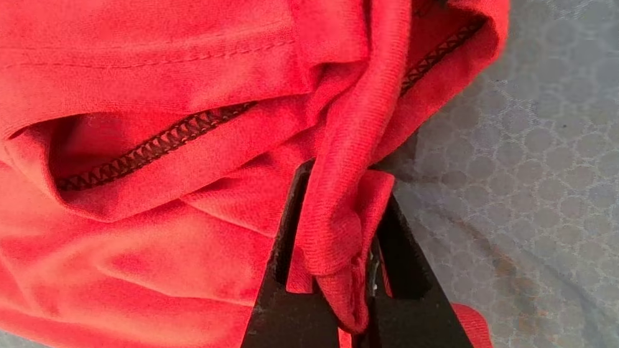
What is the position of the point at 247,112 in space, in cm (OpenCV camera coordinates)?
(-1.5, -1.5, 9.7)

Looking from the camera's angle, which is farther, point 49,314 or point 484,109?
point 49,314

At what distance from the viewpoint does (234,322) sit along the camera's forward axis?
0.436ft

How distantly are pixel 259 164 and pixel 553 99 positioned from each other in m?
0.082

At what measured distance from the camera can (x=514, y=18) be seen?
108mm

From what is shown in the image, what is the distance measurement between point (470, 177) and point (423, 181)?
1.4cm

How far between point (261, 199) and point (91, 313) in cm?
8.3

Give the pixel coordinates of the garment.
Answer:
(150, 85)

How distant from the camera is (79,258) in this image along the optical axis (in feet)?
0.433

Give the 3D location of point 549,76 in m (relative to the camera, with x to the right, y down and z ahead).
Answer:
(0.065, -0.026, 0.109)

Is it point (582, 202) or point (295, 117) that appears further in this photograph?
point (582, 202)

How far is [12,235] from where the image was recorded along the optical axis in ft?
0.457

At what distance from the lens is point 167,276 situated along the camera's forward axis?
127 mm

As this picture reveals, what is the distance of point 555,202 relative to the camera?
120 mm

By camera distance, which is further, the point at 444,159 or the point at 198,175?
the point at 444,159

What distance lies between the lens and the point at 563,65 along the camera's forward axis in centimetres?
10.7

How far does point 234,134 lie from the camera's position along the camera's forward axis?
98 millimetres
